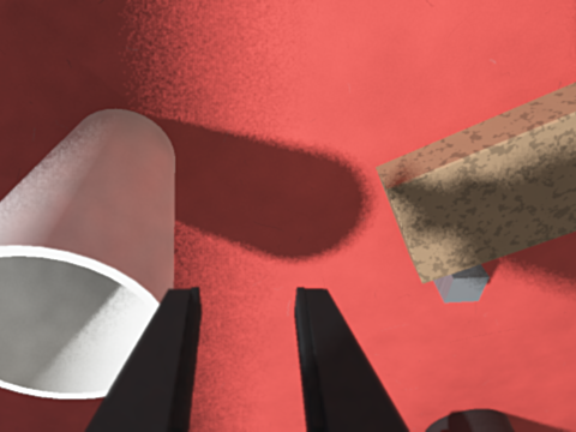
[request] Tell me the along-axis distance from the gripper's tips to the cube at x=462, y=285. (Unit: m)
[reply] 0.093 m
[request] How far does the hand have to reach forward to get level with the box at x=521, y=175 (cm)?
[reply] 9.3 cm
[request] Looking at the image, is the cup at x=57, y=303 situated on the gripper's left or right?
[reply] Left
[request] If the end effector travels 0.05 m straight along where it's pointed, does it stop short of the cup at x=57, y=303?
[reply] No
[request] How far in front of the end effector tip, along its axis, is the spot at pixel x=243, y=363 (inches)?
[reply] 4.3 in
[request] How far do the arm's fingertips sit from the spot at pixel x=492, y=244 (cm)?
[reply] 16.7 cm
